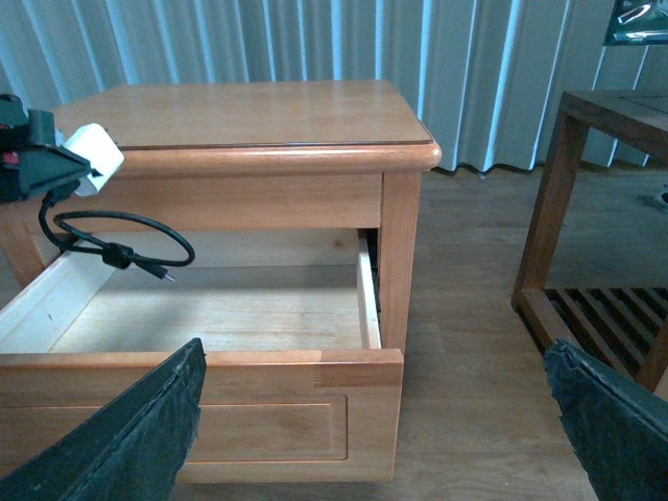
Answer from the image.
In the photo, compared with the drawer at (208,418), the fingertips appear higher.
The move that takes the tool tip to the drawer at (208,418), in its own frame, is 10.3 cm to the left, 18.8 cm down and 12.9 cm forward.
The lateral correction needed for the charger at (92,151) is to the left.
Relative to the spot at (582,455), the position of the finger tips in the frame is higher.
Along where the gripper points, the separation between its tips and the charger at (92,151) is 22.8 cm.
